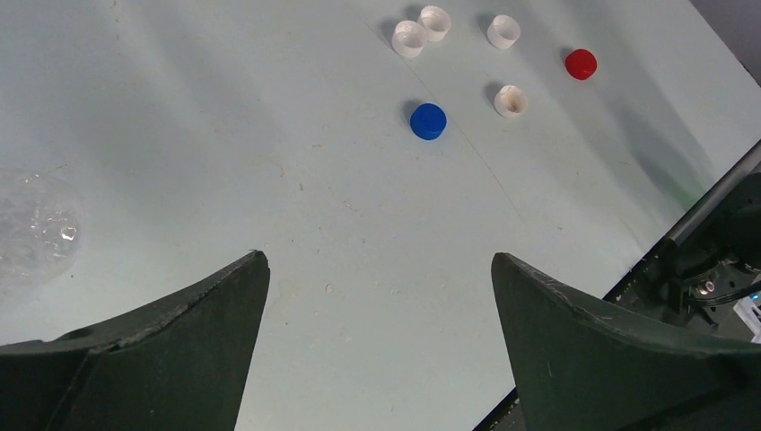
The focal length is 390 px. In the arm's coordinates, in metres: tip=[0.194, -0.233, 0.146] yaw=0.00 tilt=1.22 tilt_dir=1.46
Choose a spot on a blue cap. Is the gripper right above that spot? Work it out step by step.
Blue cap: pixel (429, 117)
Spot straight below the gripper: (327, 300)
Error right in the image ≈ 0.079 m
Error up in the image ≈ 0.154 m
Image right, in the arm's axes = (cos(yaw), sin(yaw)) = (cos(0.00), sin(0.00)) = (1.000, 0.000)
Image up, in the arm's axes = (-sin(yaw), cos(yaw)) = (0.000, 1.000)
Move = error right × image right + error up × image up = 0.079 × (1.000, 0.000) + 0.154 × (0.000, 1.000) = (0.079, 0.154) m
Goal = tip + move = (0.194, -0.233) + (0.079, 0.154) = (0.273, -0.079) m
Length of the move = √(0.079² + 0.154²) = 0.173 m
Lined up (within 0.02 m)? 0.173 ≥ 0.02, so no
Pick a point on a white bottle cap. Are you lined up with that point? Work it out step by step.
White bottle cap: pixel (410, 35)
Spot straight below the gripper: (327, 300)
Error right in the image ≈ 0.066 m
Error up in the image ≈ 0.240 m
Image right, in the arm's axes = (cos(yaw), sin(yaw)) = (cos(0.00), sin(0.00)) = (1.000, 0.000)
Image up, in the arm's axes = (-sin(yaw), cos(yaw)) = (0.000, 1.000)
Move = error right × image right + error up × image up = 0.066 × (1.000, 0.000) + 0.240 × (0.000, 1.000) = (0.066, 0.240) m
Goal = tip + move = (0.194, -0.233) + (0.066, 0.240) = (0.260, 0.007) m
Length of the move = √(0.066² + 0.240²) = 0.249 m
Lined up (within 0.02 m)? 0.249 ≥ 0.02, so no
